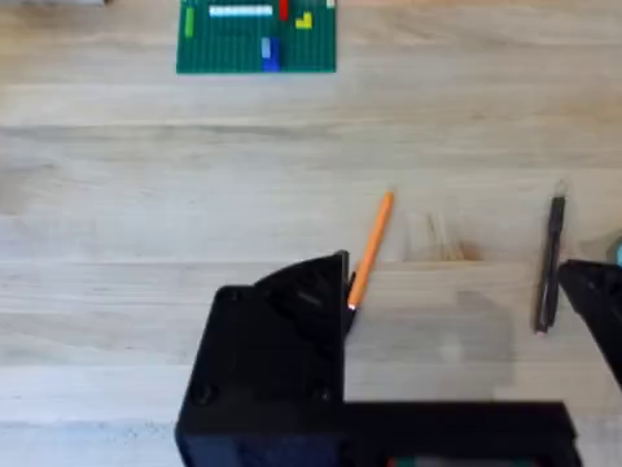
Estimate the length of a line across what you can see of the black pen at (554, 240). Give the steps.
Actual size ~ 14.2 cm
Endpoints: (543, 334), (561, 190)
Apparent size = sqrt((561 - 543)**2 + (334 - 190)**2) = 145 px
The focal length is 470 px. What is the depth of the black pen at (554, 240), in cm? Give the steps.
Depth = focal length * actual size / apparent size = 470 * 14.2 / 145 = 46.0 cm
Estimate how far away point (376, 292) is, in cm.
43.3
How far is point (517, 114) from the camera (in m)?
0.480
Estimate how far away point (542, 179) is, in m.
0.462
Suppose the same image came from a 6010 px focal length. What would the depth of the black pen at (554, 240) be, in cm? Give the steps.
Depth = focal length * actual size / apparent size = 6010 * 14.2 / 145 = 588.6 cm
